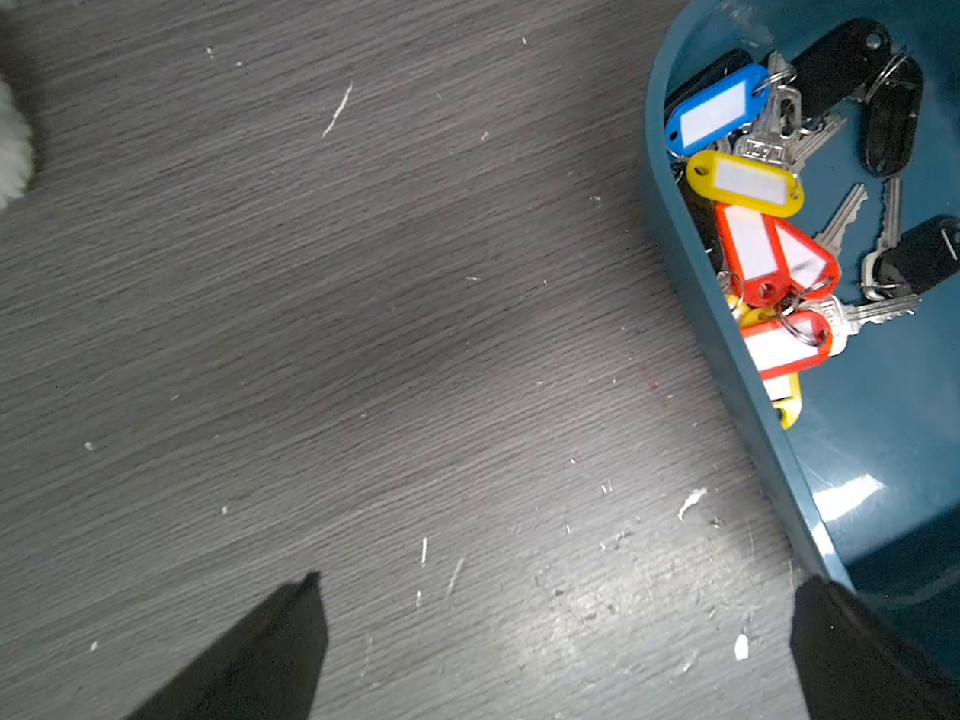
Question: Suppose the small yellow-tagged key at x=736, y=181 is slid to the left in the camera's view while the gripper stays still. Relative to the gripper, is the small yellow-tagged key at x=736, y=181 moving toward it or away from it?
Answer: Toward it.

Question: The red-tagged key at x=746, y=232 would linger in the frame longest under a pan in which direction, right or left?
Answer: Right.

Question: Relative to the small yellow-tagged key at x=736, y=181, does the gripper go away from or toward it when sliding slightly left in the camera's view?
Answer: Away from.

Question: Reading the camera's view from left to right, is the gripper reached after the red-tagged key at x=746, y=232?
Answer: No.

